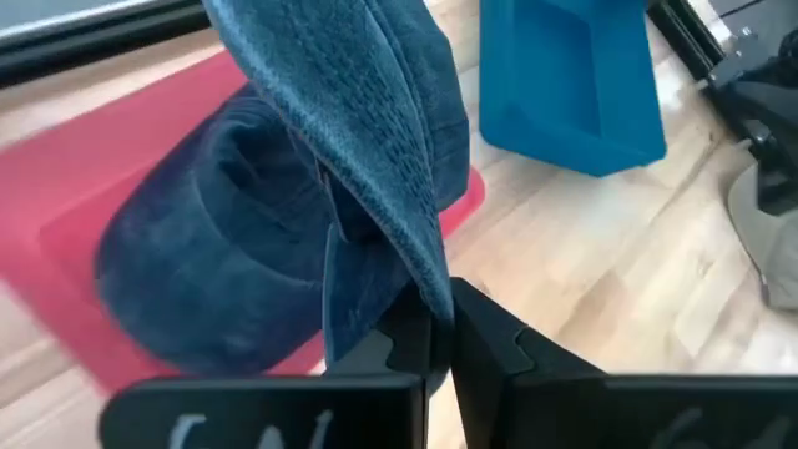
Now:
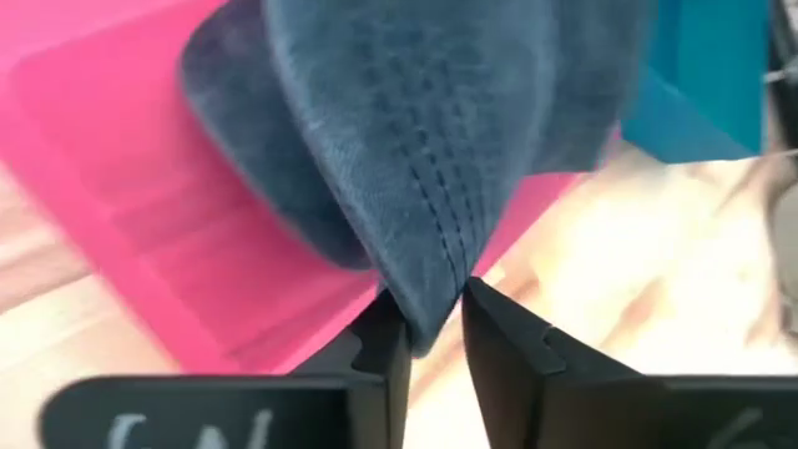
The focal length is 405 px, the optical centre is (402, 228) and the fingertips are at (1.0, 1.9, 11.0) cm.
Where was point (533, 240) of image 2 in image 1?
[479, 256]
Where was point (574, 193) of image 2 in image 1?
[512, 216]
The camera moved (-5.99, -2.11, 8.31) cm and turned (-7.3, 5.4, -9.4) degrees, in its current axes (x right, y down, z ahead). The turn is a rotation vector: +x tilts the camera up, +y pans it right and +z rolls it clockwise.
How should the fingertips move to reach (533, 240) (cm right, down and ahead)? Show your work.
In image 1: (479, 256)
Lens distortion: small
Without the rotation = (479, 256) rotated by (7.3, -5.4, 9.4) degrees = (439, 213)
Parallax in x = 439 − 533 = -94 px
Pixels from centre = 439 − 402 = 37 px
Depth = (focal length × move right − pixels from centre × move ahead) ÷ parallax = (405 × (-5.99) − 37 × 8.31) ÷ (-94) = (-2425.95 − 307.47) ÷ (-94) = -2733.42 ÷ (-94) = 29.1 cm
Right of the camera = (x − centre x) × depth ÷ focal length = (533 − 402) × 29.1 ÷ 405 = 9.4 cm
Down from the camera = (y − centre y) × depth ÷ focal length = (240 − 228) × 29.1 ÷ 405 = 0.9 cm
From the fingertips = (right, down, depth) − fingertips = (9.4, 0.9, 29.1) − (1.0, 1.9, 11.0) = (8.4, -1.0, 18.1) cm
Is that point where the fingertips would close? no
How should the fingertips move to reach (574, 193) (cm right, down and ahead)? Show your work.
In image 1: (512, 216)
Lens distortion: small
Without the rotation = (512, 216) rotated by (7.3, -5.4, 9.4) degrees = (478, 180)
Parallax in x = 478 − 574 = -96 px
Pixels from centre = 478 − 402 = 76 px
Depth = (focal length × move right − pixels from centre × move ahead) ÷ parallax = (405 × (-5.99) − 76 × 8.31) ÷ (-96) = (-2425.95 − 631.56) ÷ (-96) = -3057.51 ÷ (-96) = 31.8 cm
Right of the camera = (x − centre x) × depth ÷ focal length = (574 − 402) × 31.8 ÷ 405 = 13.5 cm
Down from the camera = (y − centre y) × depth ÷ focal length = (193 − 228) × 31.8 ÷ 405 = -2.7 cm
From the fingertips = (right, down, depth) − fingertips = (13.5, -2.7, 31.8) − (1.0, 1.9, 11.0) = (12.5, -4.6, 20.8) cm
Is that point where the fingertips would close? no
